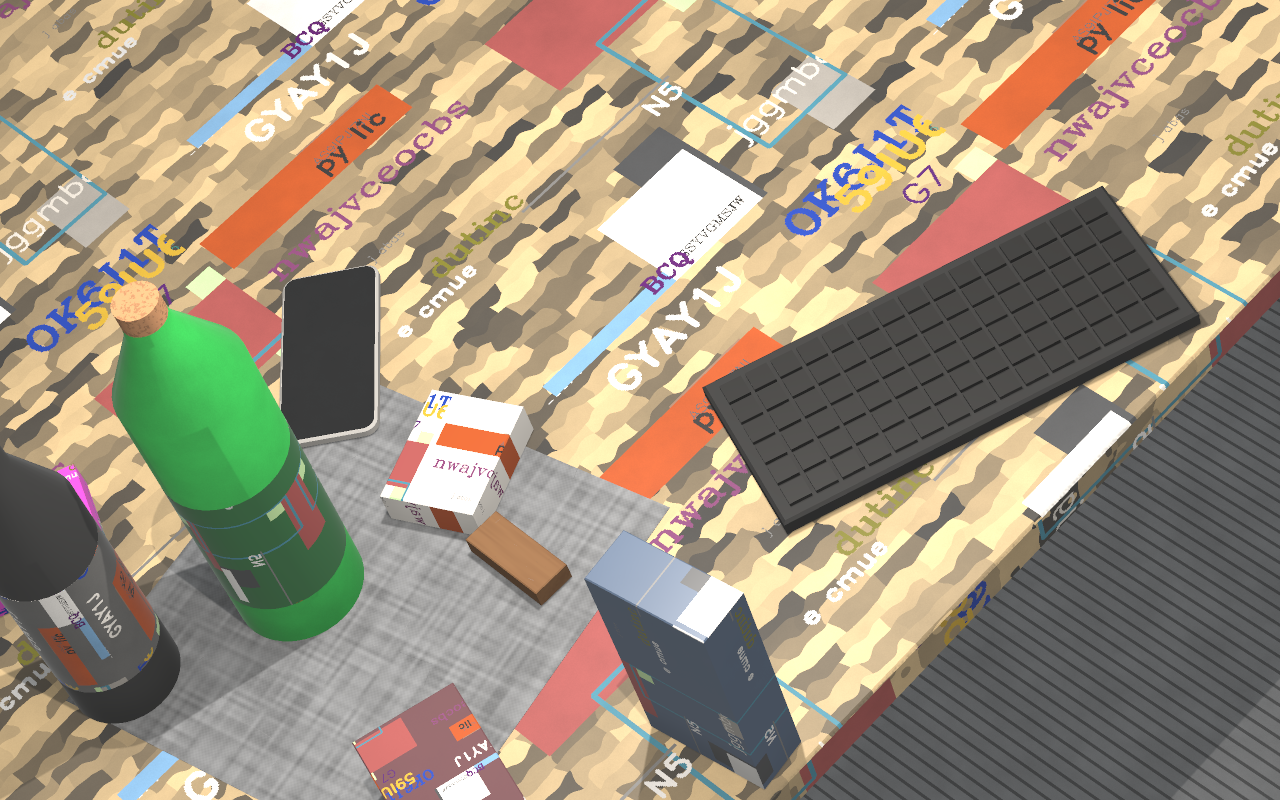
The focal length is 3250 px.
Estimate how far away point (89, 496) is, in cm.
222.5
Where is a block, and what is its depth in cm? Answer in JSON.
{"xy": [518, 558], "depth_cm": 210.1}
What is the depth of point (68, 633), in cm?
203.1
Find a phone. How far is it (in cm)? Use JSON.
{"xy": [331, 355], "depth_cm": 224.9}
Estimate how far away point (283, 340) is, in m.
2.267
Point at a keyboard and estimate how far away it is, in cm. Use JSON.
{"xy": [948, 358], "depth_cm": 211.3}
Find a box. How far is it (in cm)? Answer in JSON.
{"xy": [456, 462], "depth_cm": 214.3}
